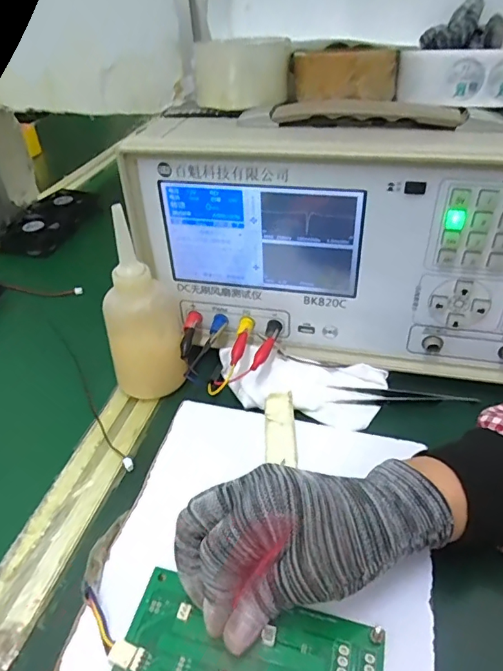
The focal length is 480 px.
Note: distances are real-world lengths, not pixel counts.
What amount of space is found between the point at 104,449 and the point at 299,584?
20.4 centimetres

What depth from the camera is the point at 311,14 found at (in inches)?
23.04

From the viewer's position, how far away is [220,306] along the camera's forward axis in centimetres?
43.0

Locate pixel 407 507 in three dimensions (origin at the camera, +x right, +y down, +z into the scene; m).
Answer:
(0.085, 0.093, 0.260)

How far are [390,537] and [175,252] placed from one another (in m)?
0.273

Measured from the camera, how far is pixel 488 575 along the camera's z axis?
1.073 feet

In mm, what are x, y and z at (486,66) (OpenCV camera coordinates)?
(168, -192, 343)

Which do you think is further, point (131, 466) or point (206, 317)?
point (206, 317)

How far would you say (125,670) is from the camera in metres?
0.246

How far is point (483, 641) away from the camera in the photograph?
31.2 cm

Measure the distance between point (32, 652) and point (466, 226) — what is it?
1.249 feet

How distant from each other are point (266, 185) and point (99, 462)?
247mm

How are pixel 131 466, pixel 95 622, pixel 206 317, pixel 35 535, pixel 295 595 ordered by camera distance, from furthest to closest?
pixel 206 317 → pixel 131 466 → pixel 35 535 → pixel 95 622 → pixel 295 595

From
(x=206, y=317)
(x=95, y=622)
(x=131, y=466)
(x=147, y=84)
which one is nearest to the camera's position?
(x=95, y=622)

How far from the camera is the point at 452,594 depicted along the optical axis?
1.078 ft

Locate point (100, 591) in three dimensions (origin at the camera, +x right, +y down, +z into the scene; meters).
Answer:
(-0.087, 0.148, 0.278)

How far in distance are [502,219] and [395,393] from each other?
0.155 m

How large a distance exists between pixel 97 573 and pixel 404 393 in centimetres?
26.3

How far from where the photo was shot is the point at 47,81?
1.782 ft

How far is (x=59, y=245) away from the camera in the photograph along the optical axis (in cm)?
64.8

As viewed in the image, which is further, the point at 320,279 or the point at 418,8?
the point at 418,8

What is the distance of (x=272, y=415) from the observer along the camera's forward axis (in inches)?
14.66

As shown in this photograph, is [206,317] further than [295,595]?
Yes
